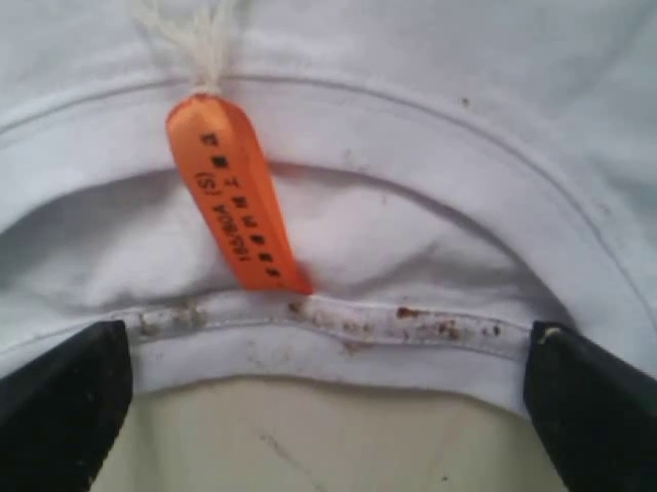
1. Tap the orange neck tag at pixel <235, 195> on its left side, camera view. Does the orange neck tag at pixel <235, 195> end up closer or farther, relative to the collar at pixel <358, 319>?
closer
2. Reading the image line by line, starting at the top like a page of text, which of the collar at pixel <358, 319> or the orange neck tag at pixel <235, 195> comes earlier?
the orange neck tag
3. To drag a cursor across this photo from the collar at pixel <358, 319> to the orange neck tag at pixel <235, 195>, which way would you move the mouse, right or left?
left
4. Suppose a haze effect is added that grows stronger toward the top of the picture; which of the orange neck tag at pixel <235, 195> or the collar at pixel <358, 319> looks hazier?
the orange neck tag
